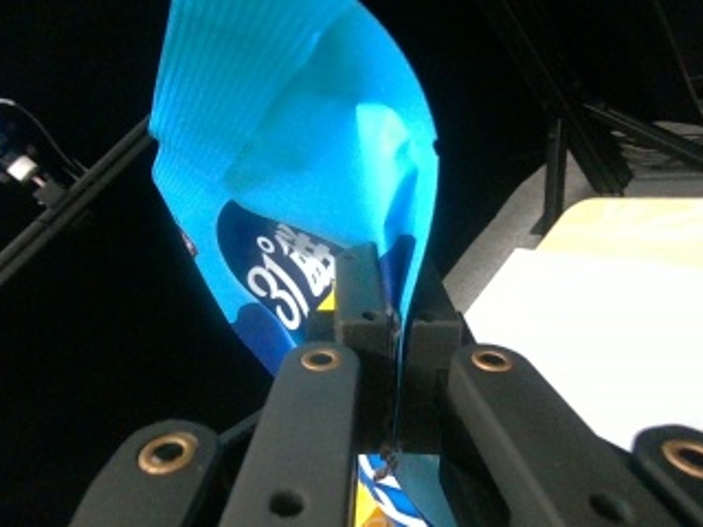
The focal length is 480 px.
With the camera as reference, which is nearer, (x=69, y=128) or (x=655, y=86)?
(x=69, y=128)

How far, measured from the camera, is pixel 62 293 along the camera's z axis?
2.930 feet

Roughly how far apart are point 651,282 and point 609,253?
0.07 metres

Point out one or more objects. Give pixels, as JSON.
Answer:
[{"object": "blue snack bag", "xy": [295, 143]}]

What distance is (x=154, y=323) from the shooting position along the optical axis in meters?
0.99

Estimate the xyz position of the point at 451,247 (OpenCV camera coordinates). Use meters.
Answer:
(0.294, -0.049, 1.429)

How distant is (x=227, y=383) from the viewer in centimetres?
107.8

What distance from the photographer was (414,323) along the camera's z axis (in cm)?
8.1

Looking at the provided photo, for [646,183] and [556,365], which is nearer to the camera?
[556,365]

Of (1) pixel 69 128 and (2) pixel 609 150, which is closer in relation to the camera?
(1) pixel 69 128

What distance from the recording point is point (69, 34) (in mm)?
850

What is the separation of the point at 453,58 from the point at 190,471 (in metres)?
1.43

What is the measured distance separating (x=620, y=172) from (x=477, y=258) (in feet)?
1.61

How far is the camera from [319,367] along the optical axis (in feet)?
0.23

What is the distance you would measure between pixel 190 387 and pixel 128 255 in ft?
1.06

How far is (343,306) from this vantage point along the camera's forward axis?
0.08 metres

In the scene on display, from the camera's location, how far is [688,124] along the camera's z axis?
4.144ft

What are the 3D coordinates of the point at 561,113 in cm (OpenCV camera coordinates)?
(58.2, -41.9, 134.8)
